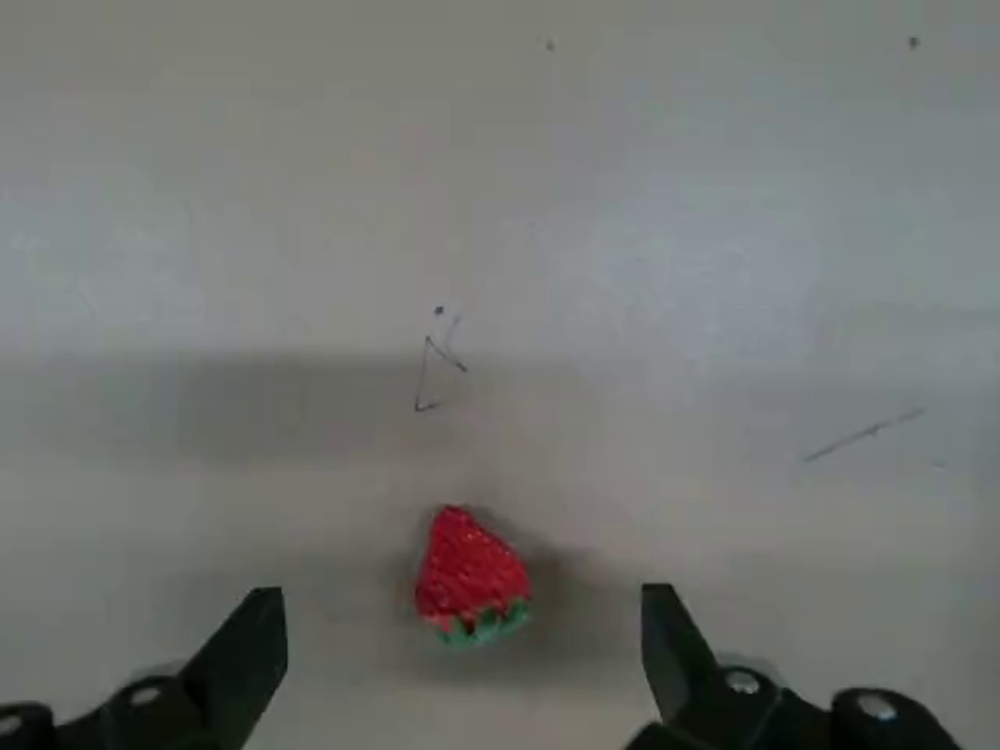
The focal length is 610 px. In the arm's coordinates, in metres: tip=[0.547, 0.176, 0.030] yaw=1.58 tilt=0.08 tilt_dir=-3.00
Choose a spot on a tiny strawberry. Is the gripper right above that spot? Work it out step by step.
Tiny strawberry: pixel (469, 577)
Spot straight below the gripper: (469, 583)
Error right in the picture ≈ 0.000 m
Error up in the picture ≈ 0.000 m
Picture right, in the arm's axes = (cos(yaw), sin(yaw)) = (cos(1.58), sin(1.58)) = (-0.009, 1.000)
Picture up, in the arm's axes = (-sin(yaw), cos(yaw)) = (-1.000, -0.009)
Move = error right × picture right + error up × picture up = 0.000 × (-0.009, 1.000) + 0.000 × (-1.000, -0.009) = (0.000, 0.000) m
Target = tip + move = (0.547, 0.176) + (0.000, 0.000) = (0.547, 0.176) m
Distance to move = √(0.000² + 0.000²) = 0.000 m
Lined up (within 0.02 m)? 0.000 < 0.02, so yes
